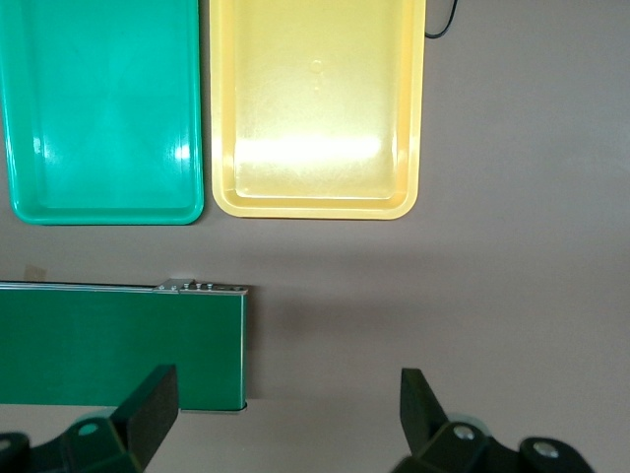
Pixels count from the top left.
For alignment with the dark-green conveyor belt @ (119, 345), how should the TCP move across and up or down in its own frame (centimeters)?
left by 23.1 cm / down by 10.8 cm
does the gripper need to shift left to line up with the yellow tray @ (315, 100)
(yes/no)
no
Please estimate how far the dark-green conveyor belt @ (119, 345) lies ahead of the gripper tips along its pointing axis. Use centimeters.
29.6 cm
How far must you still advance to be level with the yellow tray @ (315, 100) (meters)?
0.362 m
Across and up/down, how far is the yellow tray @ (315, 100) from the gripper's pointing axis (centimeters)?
right by 1.2 cm / up by 20.1 cm
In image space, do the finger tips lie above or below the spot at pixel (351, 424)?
above
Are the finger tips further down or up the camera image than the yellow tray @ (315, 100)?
down
